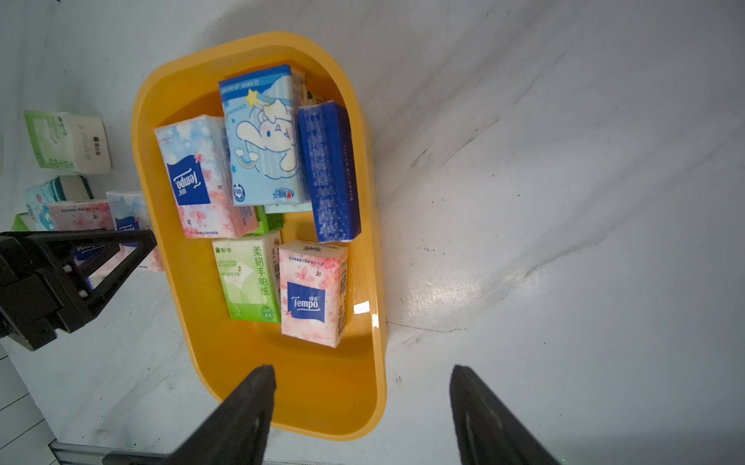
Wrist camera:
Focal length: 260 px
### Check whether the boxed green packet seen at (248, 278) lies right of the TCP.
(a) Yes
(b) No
b

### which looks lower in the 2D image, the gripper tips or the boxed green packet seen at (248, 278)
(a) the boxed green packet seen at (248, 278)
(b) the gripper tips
b

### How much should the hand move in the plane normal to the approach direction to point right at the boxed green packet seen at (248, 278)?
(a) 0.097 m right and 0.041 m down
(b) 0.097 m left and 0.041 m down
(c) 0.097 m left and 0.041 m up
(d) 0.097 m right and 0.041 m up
b

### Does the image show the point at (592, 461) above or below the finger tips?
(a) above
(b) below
b

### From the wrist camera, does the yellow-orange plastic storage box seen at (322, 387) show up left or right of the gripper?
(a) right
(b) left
b

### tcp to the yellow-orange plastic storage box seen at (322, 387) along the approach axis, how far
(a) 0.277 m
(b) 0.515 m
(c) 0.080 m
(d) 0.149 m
c

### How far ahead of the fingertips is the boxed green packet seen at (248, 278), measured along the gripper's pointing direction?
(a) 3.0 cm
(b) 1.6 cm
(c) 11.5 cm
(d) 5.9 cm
c

